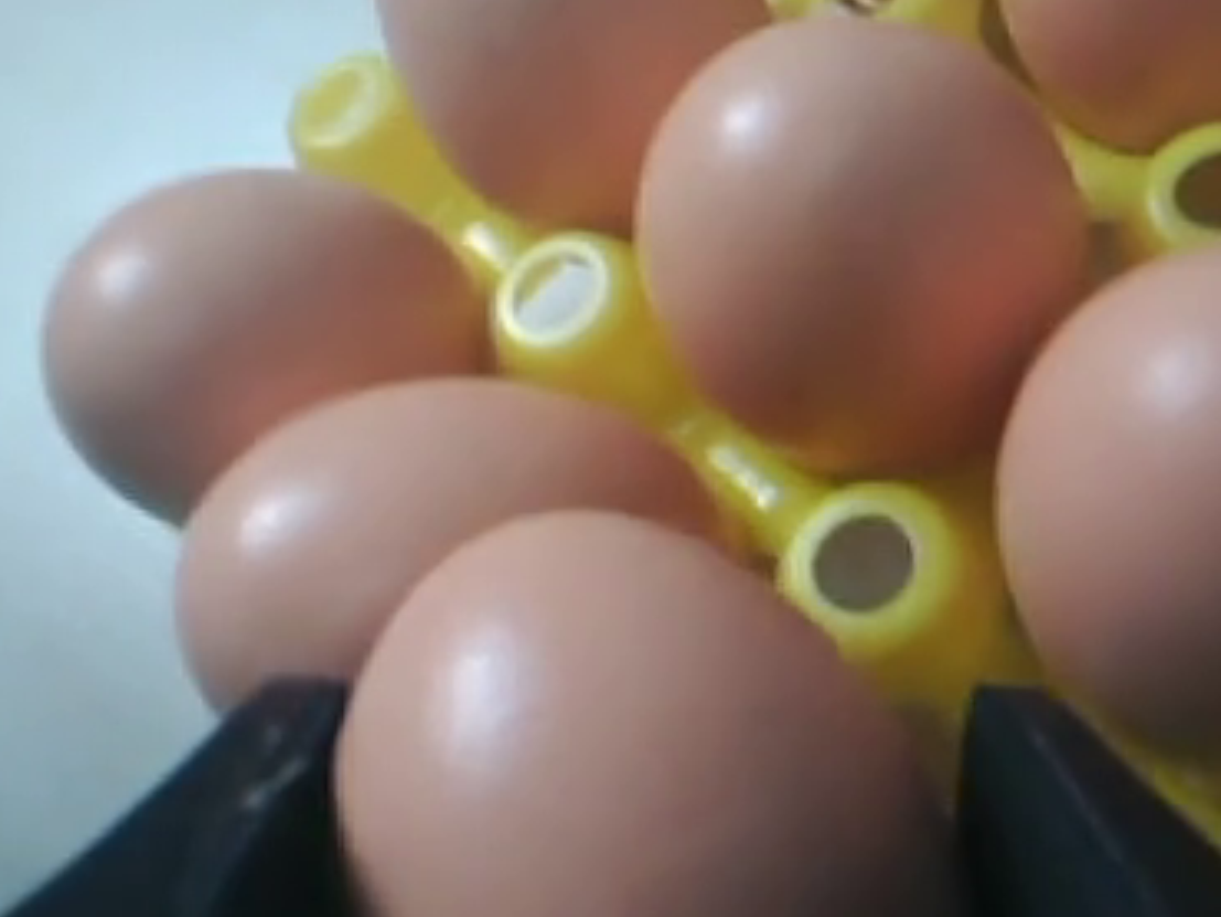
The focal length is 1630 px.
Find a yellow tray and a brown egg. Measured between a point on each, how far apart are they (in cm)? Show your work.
Yellow tray: pixel (868, 564), depth ≈ 14.9 cm
Brown egg: pixel (650, 882), depth ≈ 9.0 cm
Offset across the image ≈ 2.2 cm
Depth offset = 14.9 − 9.0 = 5.9 cm
Straight-line distance = √(offset across the image² + depth offset²) = √(2.2² + 5.9²) = 6.3 cm
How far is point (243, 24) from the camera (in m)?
0.287
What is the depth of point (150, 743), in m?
0.223
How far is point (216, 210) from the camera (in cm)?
17.0
